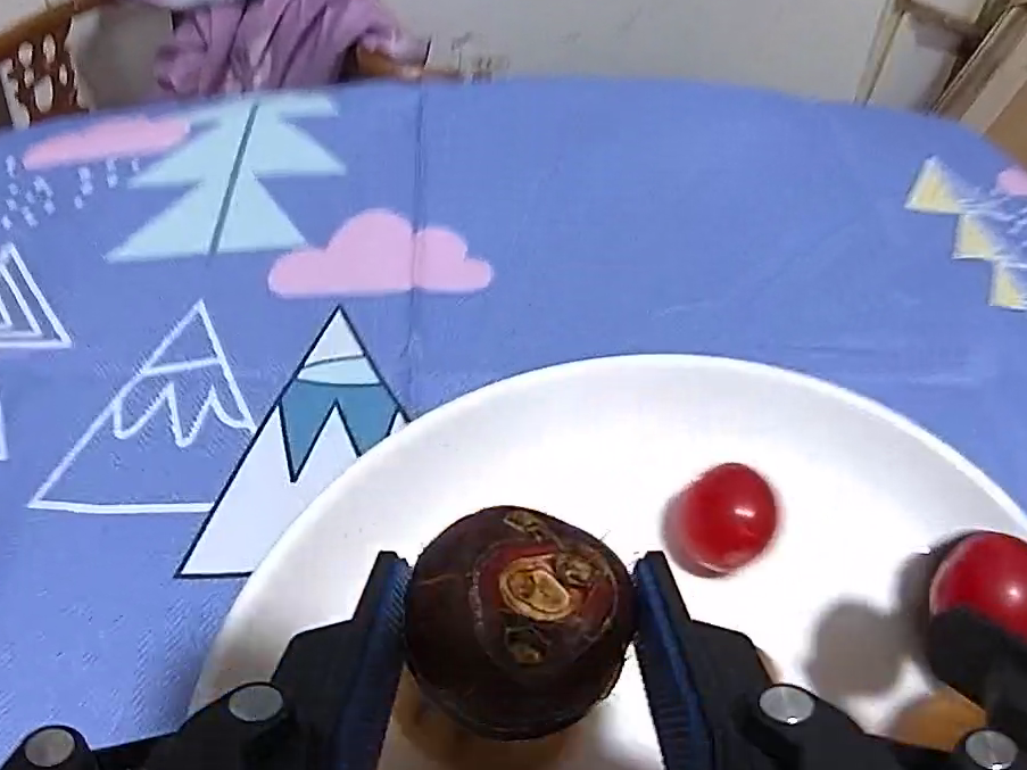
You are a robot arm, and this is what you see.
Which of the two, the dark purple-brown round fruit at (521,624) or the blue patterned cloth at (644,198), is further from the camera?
The blue patterned cloth.

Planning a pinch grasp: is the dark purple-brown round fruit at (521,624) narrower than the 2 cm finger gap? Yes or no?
No.

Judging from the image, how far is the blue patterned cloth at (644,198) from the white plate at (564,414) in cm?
16.3 cm.

